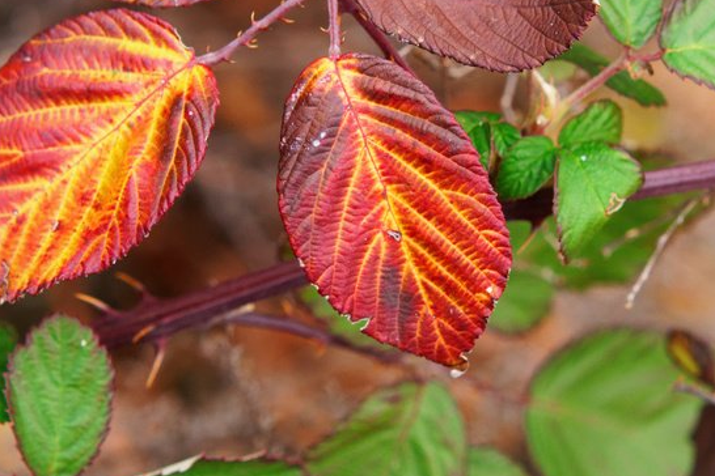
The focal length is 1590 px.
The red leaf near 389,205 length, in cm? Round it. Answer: 5 cm
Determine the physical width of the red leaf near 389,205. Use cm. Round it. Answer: 3 cm
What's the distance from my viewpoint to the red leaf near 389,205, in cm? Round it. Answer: 26 cm
